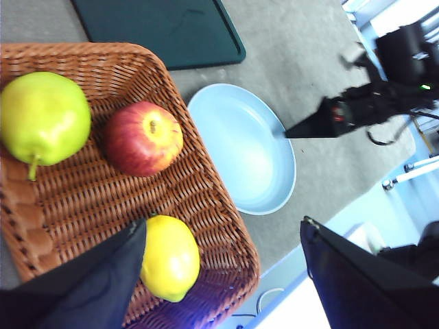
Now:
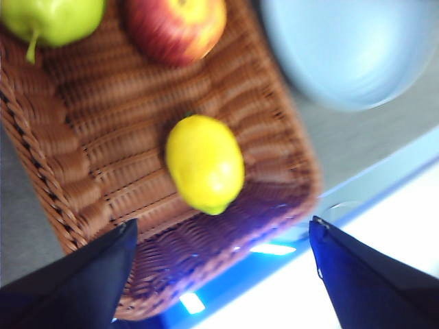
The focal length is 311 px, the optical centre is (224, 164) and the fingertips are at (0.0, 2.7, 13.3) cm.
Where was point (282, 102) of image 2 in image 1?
[226, 201]
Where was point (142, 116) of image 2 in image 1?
[109, 218]
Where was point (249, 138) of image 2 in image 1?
[198, 232]
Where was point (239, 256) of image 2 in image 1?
out of view
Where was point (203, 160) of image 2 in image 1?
[168, 252]
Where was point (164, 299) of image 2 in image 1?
out of view
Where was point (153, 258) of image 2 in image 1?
out of view
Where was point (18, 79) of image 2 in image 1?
[15, 192]
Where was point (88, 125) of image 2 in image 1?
[63, 228]
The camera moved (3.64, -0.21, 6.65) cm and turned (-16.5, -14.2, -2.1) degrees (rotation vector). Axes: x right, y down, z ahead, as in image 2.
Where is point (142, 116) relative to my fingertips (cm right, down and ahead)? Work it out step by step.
In image 1: (109, 218)
Lens distortion: small
Corrected for the turn = (109, 218) rotated by (16.5, 14.2, 2.1) degrees = (192, 124)
Parallax in x = 192 - 142 = 50 px
Pixels from centre = 192 - 224 = -32 px
Depth = (focal length * move right - pixels from centre * move ahead) / parallax = (311 * 3.64 - (-32) * 6.65) / 50 = (1132.04 - (-212.8)) / 50 = 1344.84 / 50 = 26.9 cm
Right of the camera = (x - centre x) * depth / focal length = (142 - 224) * 26.9 / 311 = -7.1 cm
Down from the camera = (y - centre y) * depth / focal length = (116 - 164) * 26.9 / 311 = -4.2 cm
Offset = (right, down, depth) - fingertips = (-7.1, -4.2, 26.9) - (0.0, 2.7, 13.3) = (-7.1, -6.9, 13.6) cm
Is that point where the fingertips would close? no
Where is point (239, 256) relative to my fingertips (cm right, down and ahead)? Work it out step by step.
In image 1: out of view, so can't triangulate
Depth: about 22.8 cm
Right of the camera = (x - centre x) * depth / focal length = (239 - 224) * 22.8 / 311 = 1.1 cm
Down from the camera = (y - centre y) * depth / focal length = (256 - 164) * 22.8 / 311 = 6.7 cm
Offset = (right, down, depth) - fingertips = (1.1, 6.7, 22.8) - (0.0, 2.7, 13.3) = (1.1, 4.0, 9.5) cm
Is that point where the fingertips would close? no
